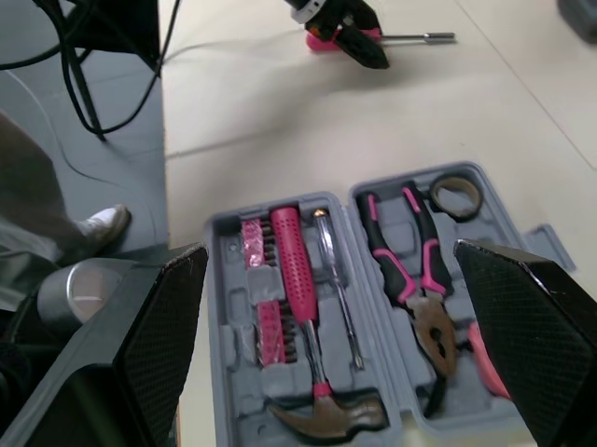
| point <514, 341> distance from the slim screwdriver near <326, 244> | 22.8 cm |
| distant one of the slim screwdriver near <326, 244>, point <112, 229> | point <112, 229> |
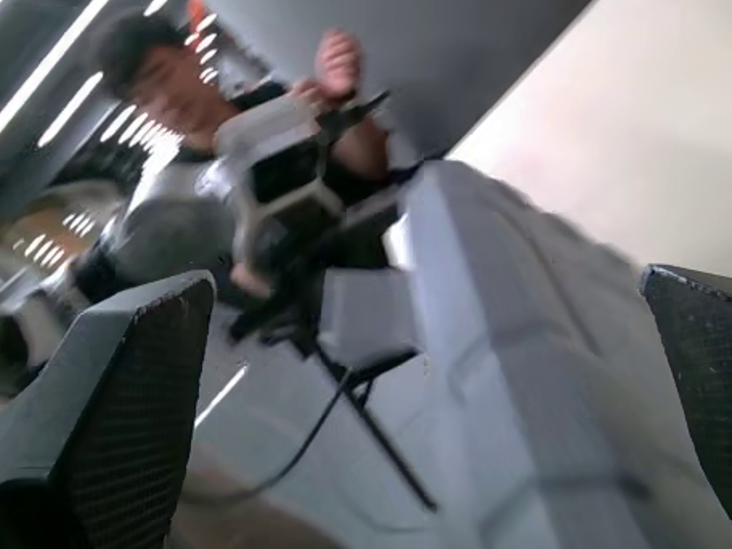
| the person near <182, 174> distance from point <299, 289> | 13.9 cm |
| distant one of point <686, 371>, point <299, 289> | point <299, 289> |
